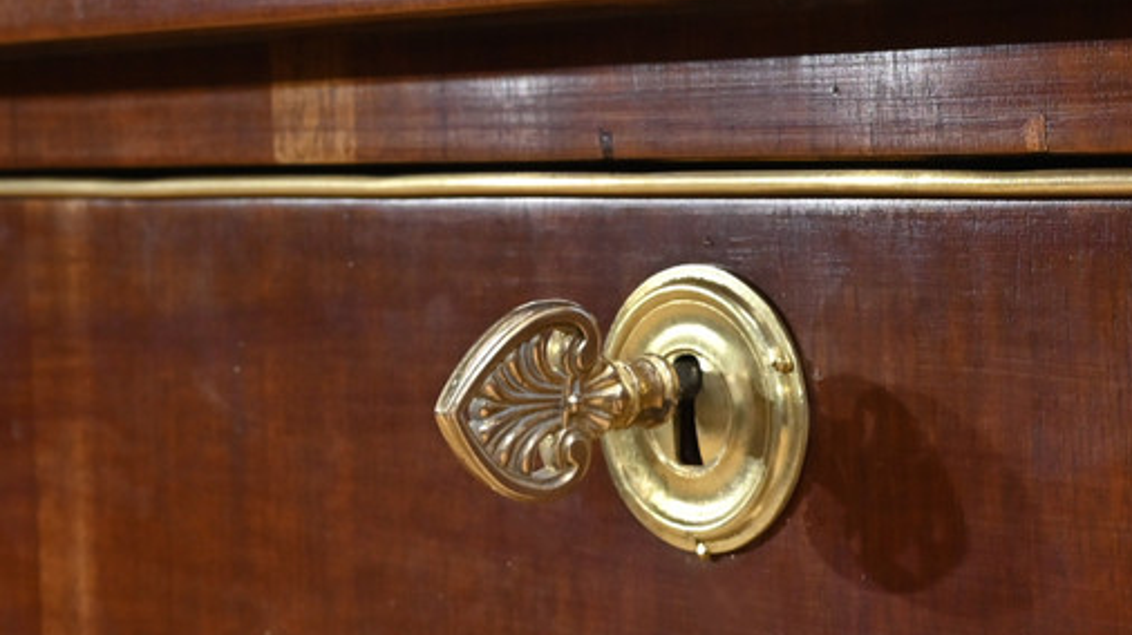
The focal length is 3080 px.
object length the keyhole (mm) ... 17
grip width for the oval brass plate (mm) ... 43
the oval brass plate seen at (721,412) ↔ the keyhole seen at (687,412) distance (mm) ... 6
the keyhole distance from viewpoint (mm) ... 464
